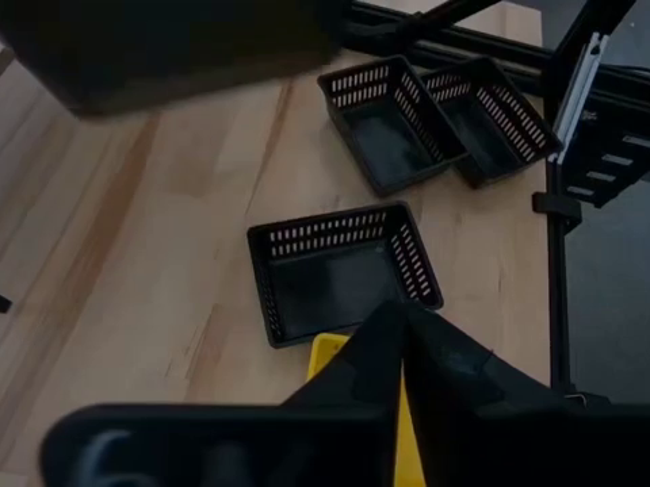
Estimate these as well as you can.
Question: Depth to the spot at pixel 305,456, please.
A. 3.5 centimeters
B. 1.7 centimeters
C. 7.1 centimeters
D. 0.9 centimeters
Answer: A. 3.5 centimeters

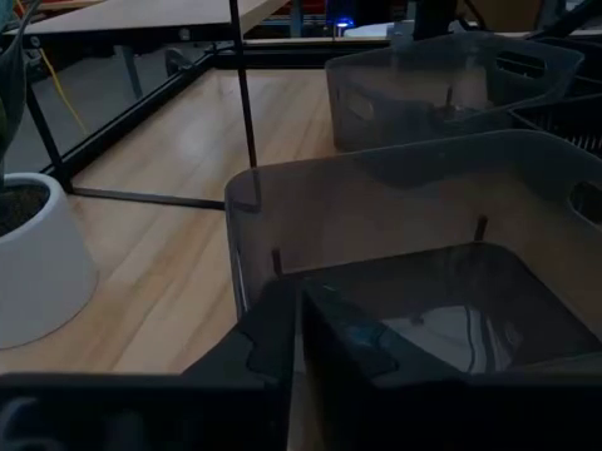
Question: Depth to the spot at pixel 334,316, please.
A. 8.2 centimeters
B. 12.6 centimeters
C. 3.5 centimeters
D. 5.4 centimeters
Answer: A. 8.2 centimeters

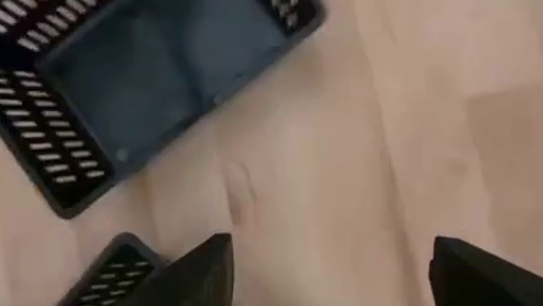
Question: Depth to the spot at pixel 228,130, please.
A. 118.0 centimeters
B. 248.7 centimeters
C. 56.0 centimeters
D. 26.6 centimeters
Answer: D. 26.6 centimeters

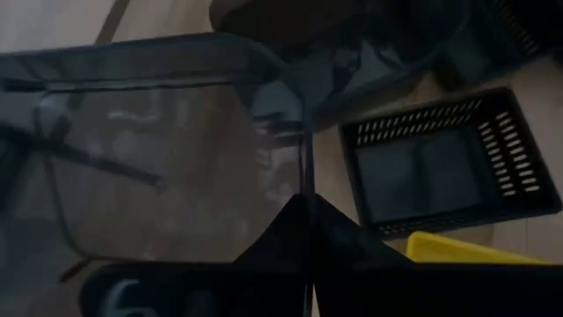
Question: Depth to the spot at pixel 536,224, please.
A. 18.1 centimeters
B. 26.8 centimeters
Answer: B. 26.8 centimeters

